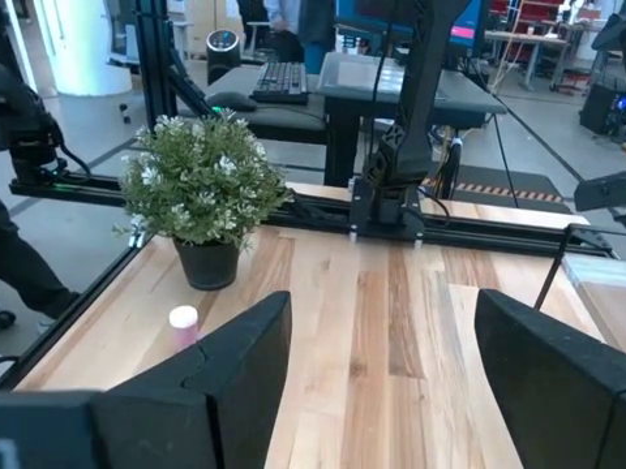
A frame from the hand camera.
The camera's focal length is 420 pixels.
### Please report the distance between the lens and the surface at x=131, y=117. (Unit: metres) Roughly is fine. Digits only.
4.0

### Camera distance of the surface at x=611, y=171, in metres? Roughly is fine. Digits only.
3.5

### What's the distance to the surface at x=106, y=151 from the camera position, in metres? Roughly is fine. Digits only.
3.3

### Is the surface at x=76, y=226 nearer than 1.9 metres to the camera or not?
No.

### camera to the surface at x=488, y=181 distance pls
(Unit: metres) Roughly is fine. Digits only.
3.2

